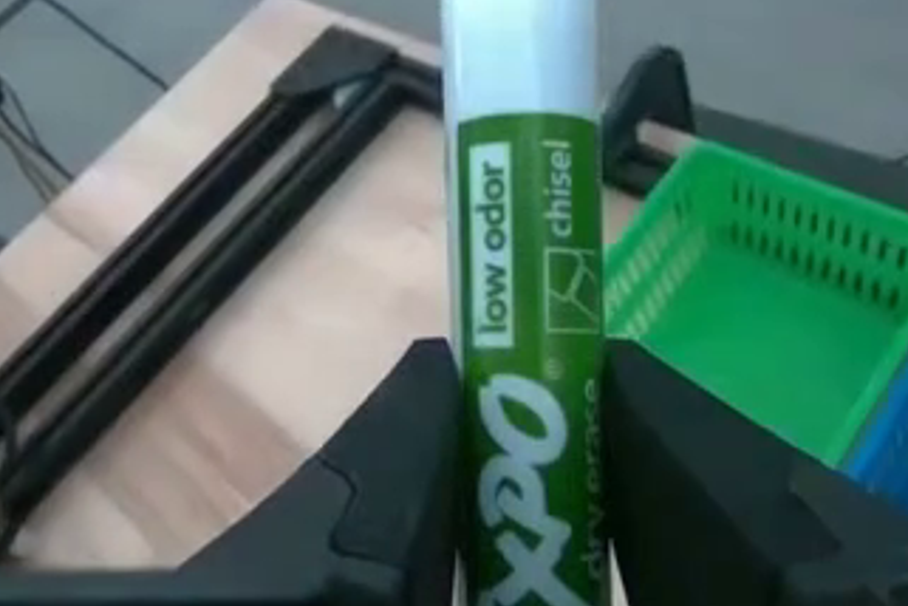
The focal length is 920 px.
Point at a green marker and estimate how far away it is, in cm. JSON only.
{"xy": [524, 239], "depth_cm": 9.3}
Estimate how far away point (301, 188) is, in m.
0.514
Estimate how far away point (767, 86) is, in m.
1.575
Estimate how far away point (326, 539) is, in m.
0.062
